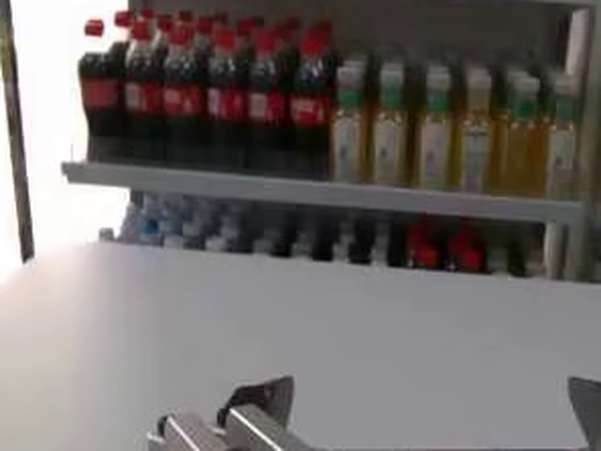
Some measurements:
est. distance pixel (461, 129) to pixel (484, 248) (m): 0.28
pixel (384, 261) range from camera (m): 1.20
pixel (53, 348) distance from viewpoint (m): 0.48
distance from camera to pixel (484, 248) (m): 1.26
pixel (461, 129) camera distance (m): 1.09
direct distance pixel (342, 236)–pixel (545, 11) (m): 0.63
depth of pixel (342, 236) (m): 1.31
